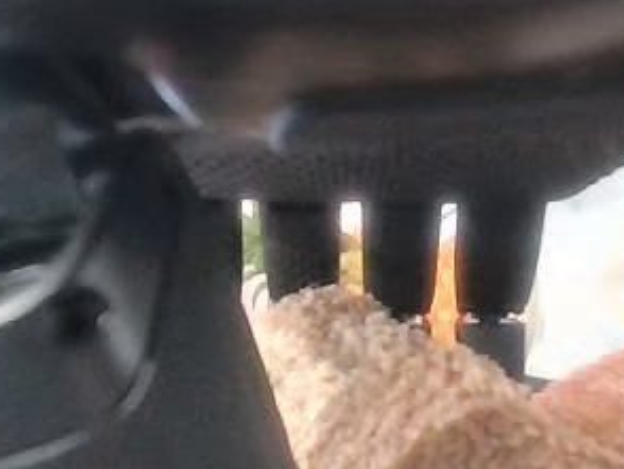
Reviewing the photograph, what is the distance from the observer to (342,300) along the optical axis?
90 mm

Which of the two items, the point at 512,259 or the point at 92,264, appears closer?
the point at 92,264

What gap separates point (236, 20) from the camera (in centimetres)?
5.1

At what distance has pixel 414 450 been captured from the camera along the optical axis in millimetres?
74

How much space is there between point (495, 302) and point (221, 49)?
99mm

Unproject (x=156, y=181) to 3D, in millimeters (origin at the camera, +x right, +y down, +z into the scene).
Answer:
(-13, -4, 57)

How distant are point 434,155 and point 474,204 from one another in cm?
6.3

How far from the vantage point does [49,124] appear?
0.052 metres

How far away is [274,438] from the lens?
0.066 m

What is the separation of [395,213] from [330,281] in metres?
0.019

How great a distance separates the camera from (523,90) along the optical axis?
5.6 centimetres

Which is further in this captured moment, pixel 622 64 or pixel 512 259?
pixel 512 259

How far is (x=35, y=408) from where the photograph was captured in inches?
1.95

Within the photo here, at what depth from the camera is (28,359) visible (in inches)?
1.92

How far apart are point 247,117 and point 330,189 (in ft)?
0.068

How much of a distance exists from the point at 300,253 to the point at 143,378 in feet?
0.244

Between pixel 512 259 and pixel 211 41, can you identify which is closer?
pixel 211 41

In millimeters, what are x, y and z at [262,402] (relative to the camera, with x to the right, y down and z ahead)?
(-5, 17, 65)

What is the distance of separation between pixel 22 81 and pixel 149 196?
12 millimetres

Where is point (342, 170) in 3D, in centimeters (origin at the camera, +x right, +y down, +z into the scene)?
(0.3, -0.7, 7.2)

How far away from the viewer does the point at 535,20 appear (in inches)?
2.00
